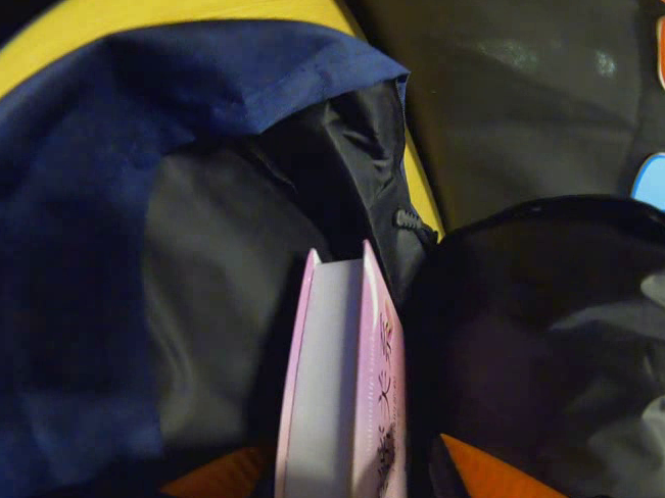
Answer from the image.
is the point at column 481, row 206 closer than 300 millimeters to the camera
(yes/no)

No.

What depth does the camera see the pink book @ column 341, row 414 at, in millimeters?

Approximately 86 millimeters.

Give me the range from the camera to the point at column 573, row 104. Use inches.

Approximately 10.8 inches.

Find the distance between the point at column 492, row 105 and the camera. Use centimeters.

Approximately 33.7 centimeters.

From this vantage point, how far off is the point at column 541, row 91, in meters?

Approximately 0.283 meters.

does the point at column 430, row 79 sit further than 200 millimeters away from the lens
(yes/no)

Yes.

